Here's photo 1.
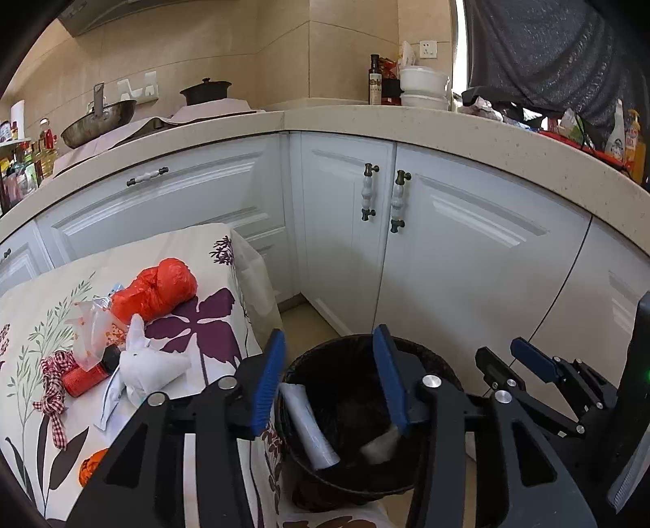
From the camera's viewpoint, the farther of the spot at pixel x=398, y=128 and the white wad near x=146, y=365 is the spot at pixel x=398, y=128.
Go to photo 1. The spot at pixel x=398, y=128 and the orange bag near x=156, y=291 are 393 millimetres apart.
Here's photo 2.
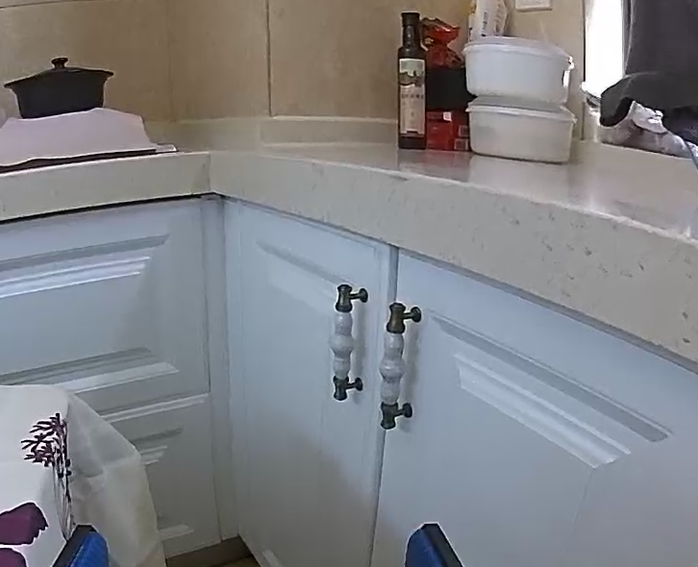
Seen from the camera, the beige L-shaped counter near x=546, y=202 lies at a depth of 340 millimetres.
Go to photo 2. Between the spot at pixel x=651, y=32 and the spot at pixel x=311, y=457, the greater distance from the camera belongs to the spot at pixel x=651, y=32.
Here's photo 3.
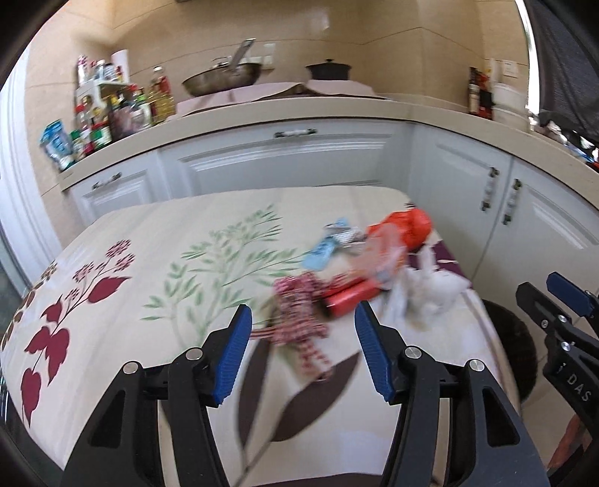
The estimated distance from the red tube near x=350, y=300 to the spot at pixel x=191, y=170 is 595 millimetres.
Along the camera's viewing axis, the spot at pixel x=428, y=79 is 589 millimetres out.
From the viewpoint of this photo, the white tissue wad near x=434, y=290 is 163 millimetres away.
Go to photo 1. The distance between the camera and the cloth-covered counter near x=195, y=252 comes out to 297 millimetres.
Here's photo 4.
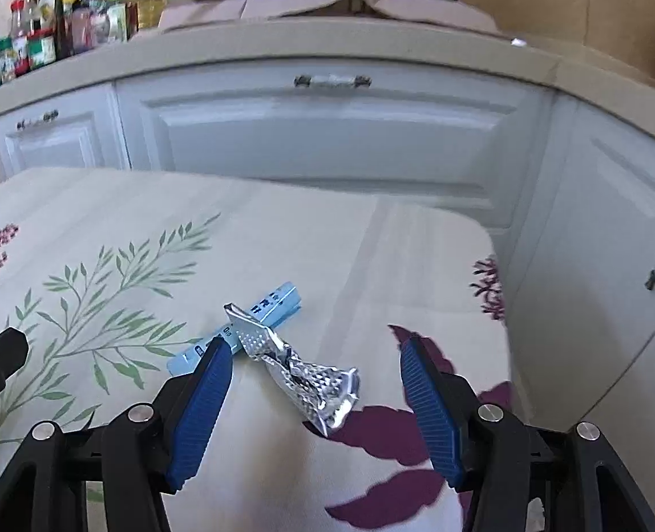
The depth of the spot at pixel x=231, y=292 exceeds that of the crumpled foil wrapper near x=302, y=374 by 70 millimetres.
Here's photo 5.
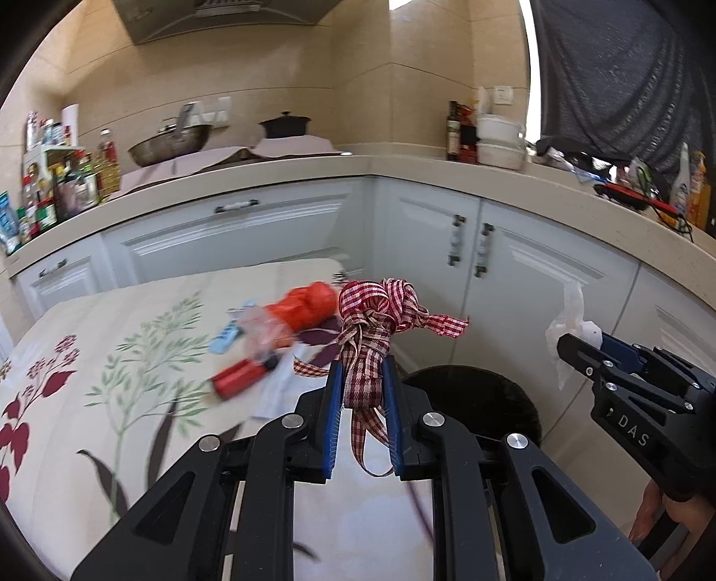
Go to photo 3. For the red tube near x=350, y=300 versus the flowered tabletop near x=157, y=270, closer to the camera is the red tube.
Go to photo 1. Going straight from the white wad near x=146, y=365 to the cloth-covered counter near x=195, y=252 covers 204 millimetres.
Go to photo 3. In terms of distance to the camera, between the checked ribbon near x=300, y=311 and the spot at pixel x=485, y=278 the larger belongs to the spot at pixel x=485, y=278.
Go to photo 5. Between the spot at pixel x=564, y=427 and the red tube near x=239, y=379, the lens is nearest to the red tube near x=239, y=379.
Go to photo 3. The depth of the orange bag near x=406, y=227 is 226 millimetres.
